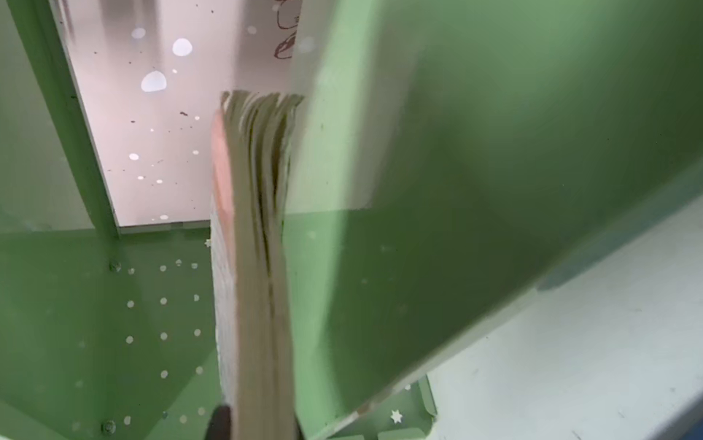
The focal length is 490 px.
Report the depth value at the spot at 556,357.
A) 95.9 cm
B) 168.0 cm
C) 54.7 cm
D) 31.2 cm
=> D
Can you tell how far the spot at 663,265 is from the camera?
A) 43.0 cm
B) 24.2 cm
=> B
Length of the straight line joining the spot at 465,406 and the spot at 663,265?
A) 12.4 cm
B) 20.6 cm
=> B
